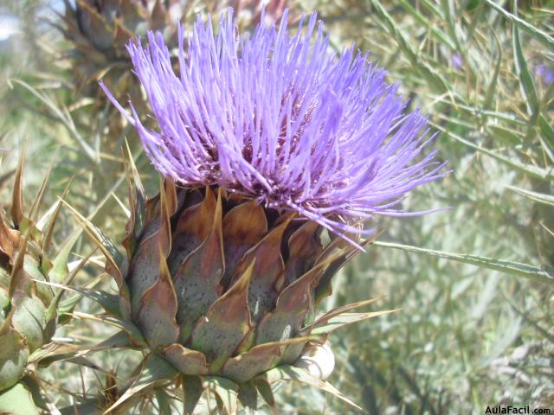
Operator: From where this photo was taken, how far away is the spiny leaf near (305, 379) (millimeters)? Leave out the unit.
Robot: 171
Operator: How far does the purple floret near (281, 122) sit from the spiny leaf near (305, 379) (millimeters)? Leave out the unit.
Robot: 46
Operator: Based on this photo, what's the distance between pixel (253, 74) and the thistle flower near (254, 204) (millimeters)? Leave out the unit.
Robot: 25
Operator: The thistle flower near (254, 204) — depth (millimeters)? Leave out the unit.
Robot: 169
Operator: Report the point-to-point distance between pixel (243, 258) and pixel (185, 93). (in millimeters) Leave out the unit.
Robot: 33
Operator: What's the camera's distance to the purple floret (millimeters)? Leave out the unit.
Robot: 175
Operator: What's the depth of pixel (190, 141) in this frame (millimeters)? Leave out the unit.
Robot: 171
